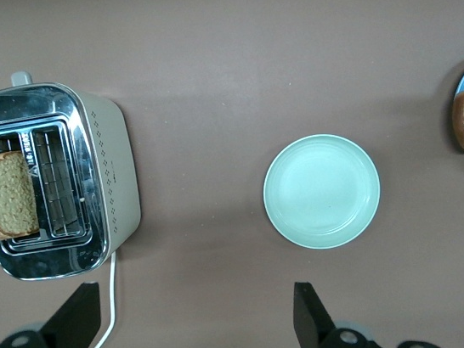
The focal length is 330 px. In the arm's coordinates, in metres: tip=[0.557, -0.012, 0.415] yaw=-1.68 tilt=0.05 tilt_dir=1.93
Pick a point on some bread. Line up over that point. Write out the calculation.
Bread: at (1, 190)
Spot straight below the gripper: (223, 173)
Offset right in the picture ≈ -0.257 m
Offset up in the picture ≈ 0.012 m (measured in the arm's xy plane; from this camera angle, the point appears below the landing spot)
Picture right, in the arm's axes = (cos(yaw), sin(yaw)) = (cos(-1.68), sin(-1.68)) = (-0.109, -0.994)
Picture up, in the arm's axes = (-sin(yaw), cos(yaw)) = (0.994, -0.109)
Move = offset right · picture right + offset up · picture up = -0.257 · (-0.109, -0.994) + 0.012 · (0.994, -0.109) = (0.040, 0.254) m
New position = tip + move = (0.557, -0.012) + (0.040, 0.254) = (0.597, 0.242) m
Distance to move = √(0.040² + 0.254²) = 0.257 m
Lined up already (within 0.02 m)? 0.257 ≥ 0.02, so no
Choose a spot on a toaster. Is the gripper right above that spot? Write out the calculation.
Toaster: at (69, 133)
Spot straight below the gripper: (223, 173)
Offset right in the picture ≈ -0.184 m
Offset up in the picture ≈ 0.077 m
Picture right, in the arm's axes = (cos(yaw), sin(yaw)) = (cos(-1.68), sin(-1.68)) = (-0.109, -0.994)
Picture up, in the arm's axes = (-sin(yaw), cos(yaw)) = (0.994, -0.109)
Move = offset right · picture right + offset up · picture up = -0.184 · (-0.109, -0.994) + 0.077 · (0.994, -0.109) = (0.097, 0.175) m
New position = tip + move = (0.557, -0.012) + (0.097, 0.175) = (0.654, 0.163) m
Distance to move = √(0.097² + 0.175²) = 0.200 m
Lined up (within 0.02 m)? 0.200 ≥ 0.02, so no
